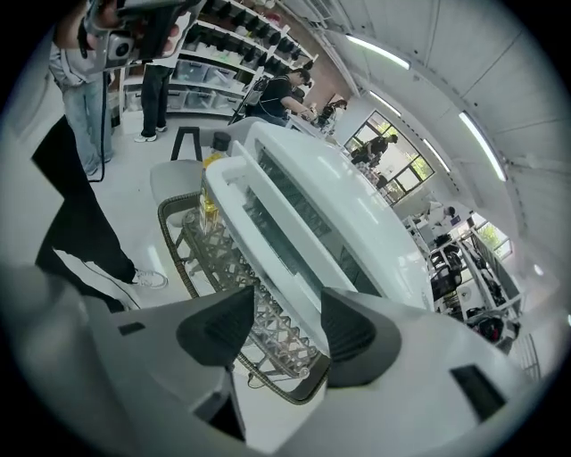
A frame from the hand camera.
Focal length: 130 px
Q1. Estimate how far from the lens point (334, 197) is.
A1. Roughly 14 centimetres

Q2. Which object has the greater depth, the point at (357, 224) or point (244, 274)?
A2. Point (244, 274)

Q3. Tell me how far it is between point (406, 264) and the point at (357, 224).
A3. Roughly 13 centimetres

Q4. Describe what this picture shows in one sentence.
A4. A fisheye view from above a gripper's two dark fingers shows a white table with a glossy white appliance-like object and a metal-rimmed rack of clear glassware, in a bright workshop with people and storage shelves in the background.

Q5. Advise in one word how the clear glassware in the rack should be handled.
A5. Gently

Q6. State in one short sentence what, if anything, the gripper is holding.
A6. The gripper's fingers are open and it is holding nothing.

